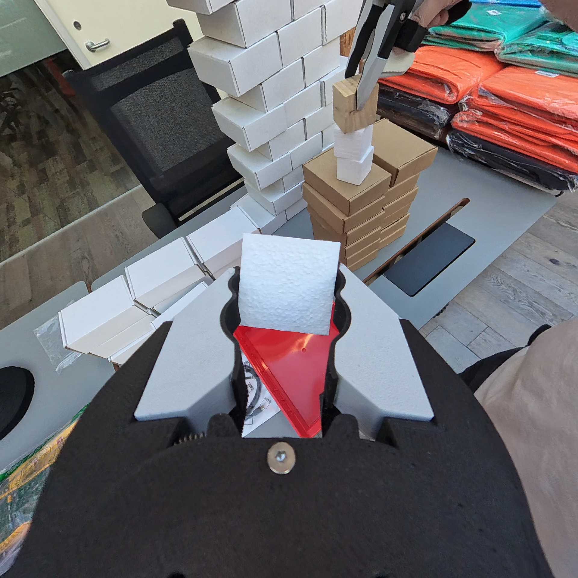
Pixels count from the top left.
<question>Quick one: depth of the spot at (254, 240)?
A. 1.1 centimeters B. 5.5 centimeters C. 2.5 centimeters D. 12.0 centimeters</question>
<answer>D</answer>
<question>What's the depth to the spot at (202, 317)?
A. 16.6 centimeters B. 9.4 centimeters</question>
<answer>B</answer>
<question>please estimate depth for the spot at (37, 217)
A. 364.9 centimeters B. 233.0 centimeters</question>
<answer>B</answer>
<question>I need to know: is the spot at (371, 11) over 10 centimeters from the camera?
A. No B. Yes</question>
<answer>B</answer>
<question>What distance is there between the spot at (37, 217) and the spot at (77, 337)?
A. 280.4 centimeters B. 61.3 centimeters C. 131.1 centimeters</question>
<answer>A</answer>
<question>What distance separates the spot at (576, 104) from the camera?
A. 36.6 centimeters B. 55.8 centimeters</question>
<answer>B</answer>
